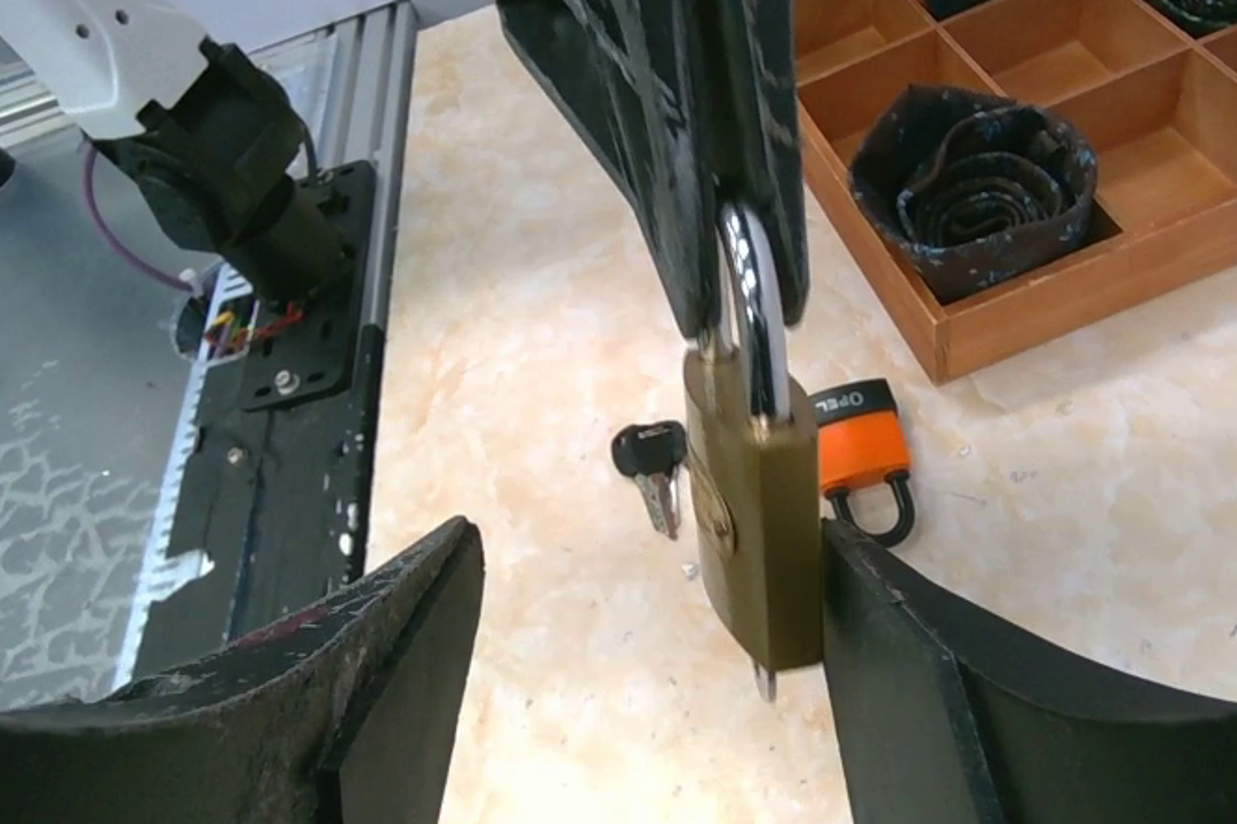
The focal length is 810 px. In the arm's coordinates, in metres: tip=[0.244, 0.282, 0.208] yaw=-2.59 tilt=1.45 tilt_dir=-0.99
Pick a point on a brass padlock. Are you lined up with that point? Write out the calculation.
Brass padlock: pixel (751, 461)
Where the gripper would land, going straight down: (777, 748)
Error right in the image ~ 0.023 m (measured parallel to the ground, though from here the point appears left of the landing spot)
Error up in the image ~ -0.008 m (measured parallel to the ground, though from here the point appears above the landing spot)
Image right, in the arm's axes = (cos(yaw), sin(yaw)) = (cos(-2.59), sin(-2.59)) = (-0.852, -0.524)
Image up, in the arm's axes = (-sin(yaw), cos(yaw)) = (0.524, -0.852)
Move = error right * image right + error up * image up = 0.023 * (-0.852, -0.524) + (-0.008) * (0.524, -0.852) = (-0.024, -0.005) m
Target = tip + move = (0.244, 0.282) + (-0.024, -0.005) = (0.220, 0.277) m
Length of the move = sqrt((-0.024)**2 + (-0.005)**2) = 0.025 m
Lined up (within 0.02 m)? 0.025 >= 0.02, so no
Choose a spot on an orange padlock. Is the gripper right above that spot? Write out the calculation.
Orange padlock: pixel (856, 409)
Where the gripper would land, going straight down: (777, 748)
Error right in the image ~ 0.047 m
Error up in the image ~ 0.131 m
Image right, in the arm's axes = (cos(yaw), sin(yaw)) = (cos(-2.59), sin(-2.59)) = (-0.852, -0.524)
Image up, in the arm's axes = (-sin(yaw), cos(yaw)) = (0.524, -0.852)
Move = error right * image right + error up * image up = 0.047 * (-0.852, -0.524) + 0.131 * (0.524, -0.852) = (0.029, -0.136) m
Target = tip + move = (0.244, 0.282) + (0.029, -0.136) = (0.273, 0.146) m
Length of the move = sqrt(0.029**2 + (-0.136)**2) = 0.139 m
Lined up (within 0.02 m)? 0.139 >= 0.02, so no
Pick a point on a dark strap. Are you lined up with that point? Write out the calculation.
Dark strap: pixel (971, 172)
Where the gripper would land, going straight down: (777, 748)
Error right in the image ~ 0.114 m
Error up in the image ~ 0.233 m
Image right, in the arm's axes = (cos(yaw), sin(yaw)) = (cos(-2.59), sin(-2.59)) = (-0.852, -0.524)
Image up, in the arm's axes = (-sin(yaw), cos(yaw)) = (0.524, -0.852)
Move = error right * image right + error up * image up = 0.114 * (-0.852, -0.524) + 0.233 * (0.524, -0.852) = (0.025, -0.258) m
Target = tip + move = (0.244, 0.282) + (0.025, -0.258) = (0.269, 0.024) m
Length of the move = sqrt(0.025**2 + (-0.258)**2) = 0.259 m
Lined up (within 0.02 m)? 0.259 >= 0.02, so no
